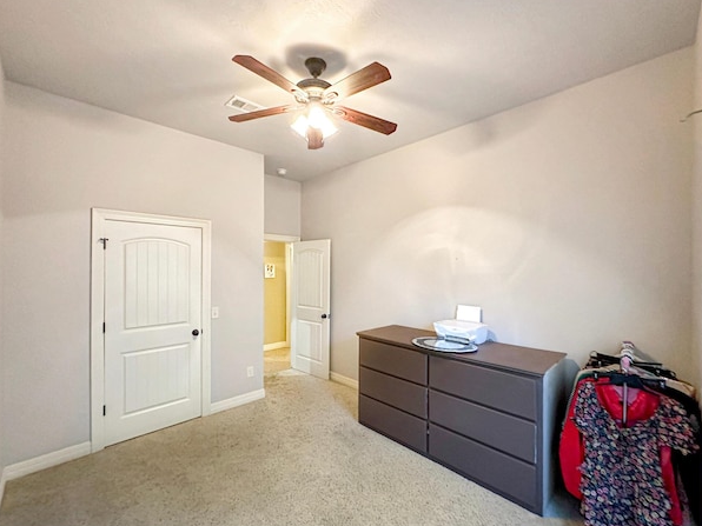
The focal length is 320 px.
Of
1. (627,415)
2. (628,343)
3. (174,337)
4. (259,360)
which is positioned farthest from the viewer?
(259,360)

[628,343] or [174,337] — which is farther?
[174,337]

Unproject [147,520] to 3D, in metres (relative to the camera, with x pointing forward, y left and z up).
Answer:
(2.03, 1.28, -1.62)

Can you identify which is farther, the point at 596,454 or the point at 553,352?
the point at 553,352

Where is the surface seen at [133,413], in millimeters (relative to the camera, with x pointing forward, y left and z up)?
(3040, 2041, -1417)

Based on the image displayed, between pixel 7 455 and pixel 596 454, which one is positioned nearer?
pixel 596 454

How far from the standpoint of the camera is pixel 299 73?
241 cm

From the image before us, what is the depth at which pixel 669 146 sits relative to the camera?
2170 millimetres

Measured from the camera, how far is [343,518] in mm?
2049

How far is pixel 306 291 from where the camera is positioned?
4.94 meters

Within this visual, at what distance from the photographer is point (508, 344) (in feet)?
9.47

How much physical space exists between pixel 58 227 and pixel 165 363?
4.99 feet

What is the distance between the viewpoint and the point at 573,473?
6.68 ft

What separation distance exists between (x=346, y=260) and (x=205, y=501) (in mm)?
2991

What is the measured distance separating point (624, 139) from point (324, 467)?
335 centimetres

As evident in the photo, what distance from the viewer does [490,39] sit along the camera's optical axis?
6.65 ft

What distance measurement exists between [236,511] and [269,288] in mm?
4332

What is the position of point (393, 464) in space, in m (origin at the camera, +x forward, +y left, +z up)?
(2.64, -0.35, -1.65)

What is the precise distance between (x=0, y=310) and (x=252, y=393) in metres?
2.41

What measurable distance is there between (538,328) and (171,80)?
354 cm

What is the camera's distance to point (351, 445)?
9.57ft

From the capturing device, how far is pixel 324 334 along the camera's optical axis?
4.69 m

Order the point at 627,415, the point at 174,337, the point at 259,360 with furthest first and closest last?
the point at 259,360
the point at 174,337
the point at 627,415
